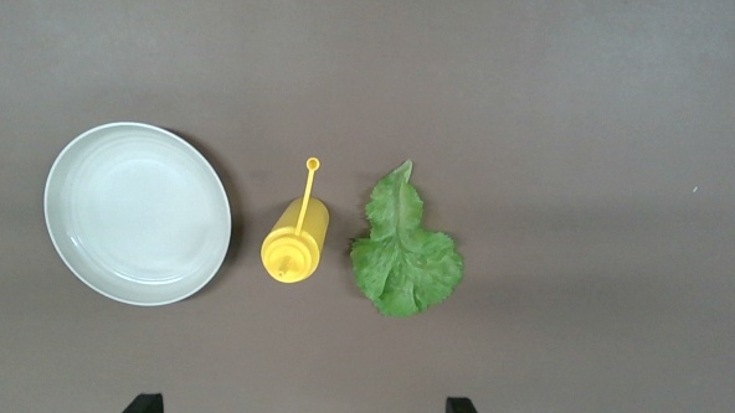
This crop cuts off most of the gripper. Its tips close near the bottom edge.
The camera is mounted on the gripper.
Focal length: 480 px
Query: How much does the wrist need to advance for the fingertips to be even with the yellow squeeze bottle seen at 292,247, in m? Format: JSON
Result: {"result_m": 0.218}
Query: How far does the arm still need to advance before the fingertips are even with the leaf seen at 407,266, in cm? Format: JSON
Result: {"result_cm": 36.0}
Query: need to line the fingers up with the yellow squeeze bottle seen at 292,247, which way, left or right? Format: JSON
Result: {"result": "left"}
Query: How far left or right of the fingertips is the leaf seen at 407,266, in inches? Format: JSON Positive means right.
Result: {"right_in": 3.4}
